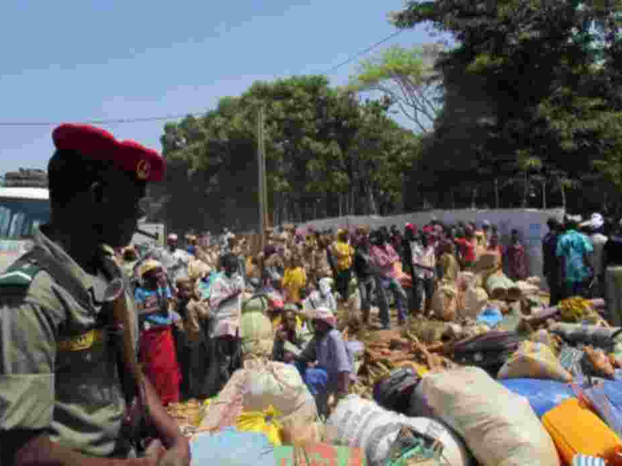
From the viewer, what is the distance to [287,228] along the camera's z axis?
58.4 feet

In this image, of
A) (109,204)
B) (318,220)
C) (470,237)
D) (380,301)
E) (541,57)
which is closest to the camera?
(109,204)

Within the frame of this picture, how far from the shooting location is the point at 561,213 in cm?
1169

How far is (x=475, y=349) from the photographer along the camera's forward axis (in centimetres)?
551

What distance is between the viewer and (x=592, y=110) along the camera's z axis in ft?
51.9

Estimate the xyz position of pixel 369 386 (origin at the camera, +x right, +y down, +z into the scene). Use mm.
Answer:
(551, 1443, 5744)

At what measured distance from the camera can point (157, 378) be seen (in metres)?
6.09

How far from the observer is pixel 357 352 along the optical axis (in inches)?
257

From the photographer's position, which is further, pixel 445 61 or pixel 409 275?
pixel 445 61

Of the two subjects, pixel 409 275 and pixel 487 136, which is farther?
pixel 487 136

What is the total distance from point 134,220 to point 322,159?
22155 millimetres

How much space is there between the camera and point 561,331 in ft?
20.2

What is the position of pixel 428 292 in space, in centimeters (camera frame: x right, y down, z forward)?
(188, 96, 981)

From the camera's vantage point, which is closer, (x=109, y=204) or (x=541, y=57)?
(x=109, y=204)

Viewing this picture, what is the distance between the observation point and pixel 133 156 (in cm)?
131

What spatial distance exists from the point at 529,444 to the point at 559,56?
1481cm

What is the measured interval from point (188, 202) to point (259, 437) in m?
32.6

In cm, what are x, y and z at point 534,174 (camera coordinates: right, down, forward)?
(559, -146, 1533)

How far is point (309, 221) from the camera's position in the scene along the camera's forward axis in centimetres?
2503

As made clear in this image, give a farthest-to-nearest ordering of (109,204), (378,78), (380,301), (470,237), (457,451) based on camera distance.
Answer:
(378,78)
(470,237)
(380,301)
(457,451)
(109,204)

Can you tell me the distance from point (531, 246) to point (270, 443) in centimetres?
996

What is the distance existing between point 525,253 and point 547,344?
6395 mm

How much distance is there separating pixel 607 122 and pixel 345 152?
10.4 metres
